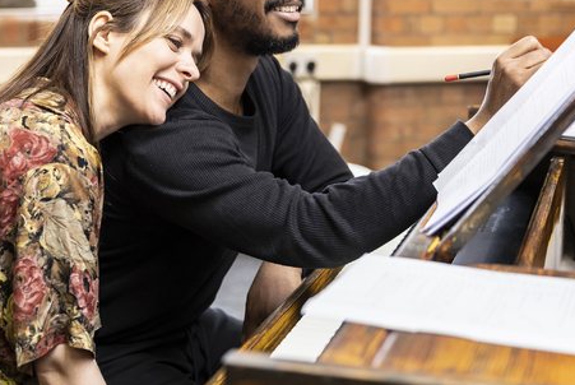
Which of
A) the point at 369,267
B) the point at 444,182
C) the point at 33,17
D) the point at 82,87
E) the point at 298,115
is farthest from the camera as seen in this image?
the point at 33,17

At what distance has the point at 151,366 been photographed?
4.70 feet

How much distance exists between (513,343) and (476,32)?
3461 mm

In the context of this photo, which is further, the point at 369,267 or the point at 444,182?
the point at 444,182

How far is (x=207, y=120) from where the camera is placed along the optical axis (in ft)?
4.39

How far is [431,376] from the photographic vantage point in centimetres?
63

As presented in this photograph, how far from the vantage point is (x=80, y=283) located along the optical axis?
3.49 feet

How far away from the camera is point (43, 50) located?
1.28 meters

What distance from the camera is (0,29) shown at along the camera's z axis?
11.4 ft

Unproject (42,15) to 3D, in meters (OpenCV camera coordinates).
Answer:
(-1.06, -0.76, 3.54)

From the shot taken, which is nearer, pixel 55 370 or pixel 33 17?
pixel 55 370

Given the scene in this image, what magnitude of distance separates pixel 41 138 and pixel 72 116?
0.11 metres

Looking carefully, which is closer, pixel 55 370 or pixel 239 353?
pixel 239 353

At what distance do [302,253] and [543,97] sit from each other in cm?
47

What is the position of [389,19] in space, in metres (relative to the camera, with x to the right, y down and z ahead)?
(0.47, -0.80, 3.84)

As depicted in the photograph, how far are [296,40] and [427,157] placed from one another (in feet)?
1.35

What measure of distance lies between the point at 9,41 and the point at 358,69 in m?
1.59

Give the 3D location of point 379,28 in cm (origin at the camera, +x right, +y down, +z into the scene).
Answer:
(43, -76, 386)

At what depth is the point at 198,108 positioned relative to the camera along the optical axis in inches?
54.3

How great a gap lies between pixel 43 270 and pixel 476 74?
749mm

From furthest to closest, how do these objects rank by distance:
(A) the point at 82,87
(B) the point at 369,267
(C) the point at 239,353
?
(A) the point at 82,87 → (B) the point at 369,267 → (C) the point at 239,353

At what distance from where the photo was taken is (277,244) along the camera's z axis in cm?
123

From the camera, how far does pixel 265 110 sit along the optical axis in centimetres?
160
